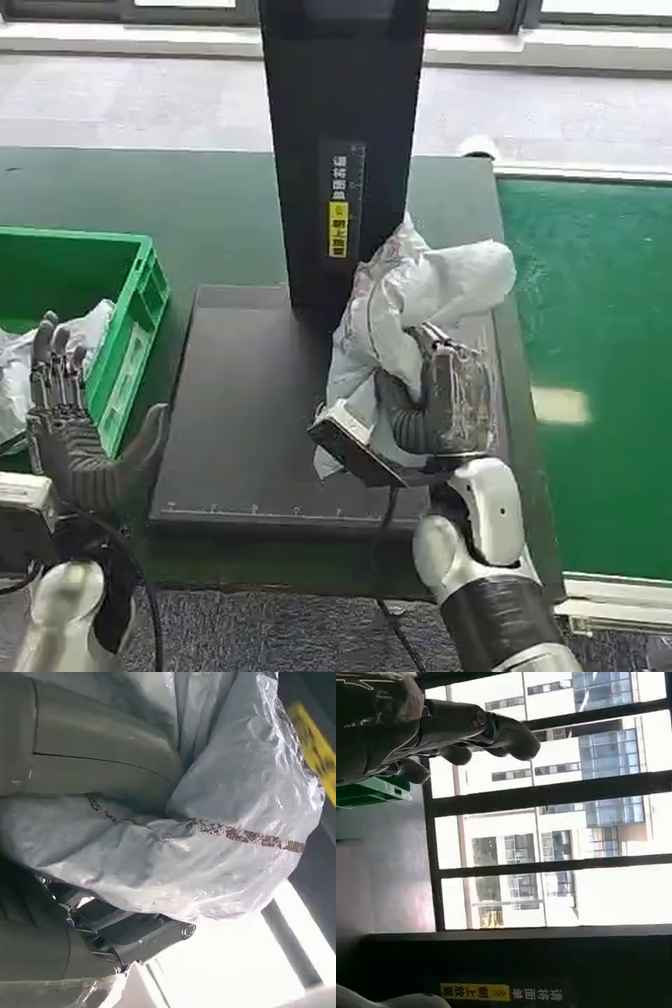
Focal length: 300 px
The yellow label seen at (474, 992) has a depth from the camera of 39.1 cm.
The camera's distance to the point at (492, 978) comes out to 38.9 cm.
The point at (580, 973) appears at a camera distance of 37.8 cm.
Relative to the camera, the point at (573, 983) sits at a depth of 37.9 cm.
